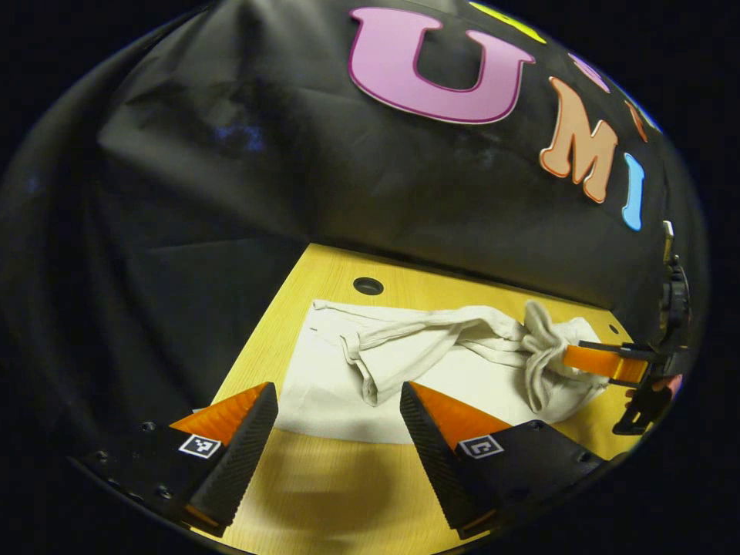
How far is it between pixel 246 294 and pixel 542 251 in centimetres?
68.9

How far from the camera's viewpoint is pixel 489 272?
0.536m

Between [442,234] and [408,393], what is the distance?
410 millimetres

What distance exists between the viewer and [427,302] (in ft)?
1.418

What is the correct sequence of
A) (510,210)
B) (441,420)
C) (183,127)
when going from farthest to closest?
(510,210)
(183,127)
(441,420)

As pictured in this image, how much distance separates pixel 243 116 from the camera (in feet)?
0.952

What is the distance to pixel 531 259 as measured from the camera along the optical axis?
50.0 cm

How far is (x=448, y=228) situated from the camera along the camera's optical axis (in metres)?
0.469

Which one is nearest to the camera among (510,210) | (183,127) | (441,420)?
(441,420)

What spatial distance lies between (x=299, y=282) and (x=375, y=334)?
20.0cm

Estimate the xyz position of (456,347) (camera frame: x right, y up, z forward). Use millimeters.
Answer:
(126, -111, 324)

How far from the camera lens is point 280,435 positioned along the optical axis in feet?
0.568

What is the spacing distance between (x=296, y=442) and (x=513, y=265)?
0.571 m

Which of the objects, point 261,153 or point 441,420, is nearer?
point 441,420

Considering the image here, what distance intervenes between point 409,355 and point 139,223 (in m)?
0.497

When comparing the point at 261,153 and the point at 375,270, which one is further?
the point at 375,270

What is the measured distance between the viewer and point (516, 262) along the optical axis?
51.0 centimetres

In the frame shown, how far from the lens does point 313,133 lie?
0.340m

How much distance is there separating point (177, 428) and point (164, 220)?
43.2cm

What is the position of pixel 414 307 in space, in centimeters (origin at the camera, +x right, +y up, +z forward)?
(7.6, -5.6, 41.0)

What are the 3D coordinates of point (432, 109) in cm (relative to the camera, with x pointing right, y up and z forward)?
(11.3, 31.1, 30.7)

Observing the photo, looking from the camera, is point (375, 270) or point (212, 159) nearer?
point (212, 159)

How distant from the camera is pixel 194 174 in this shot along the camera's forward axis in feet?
1.024
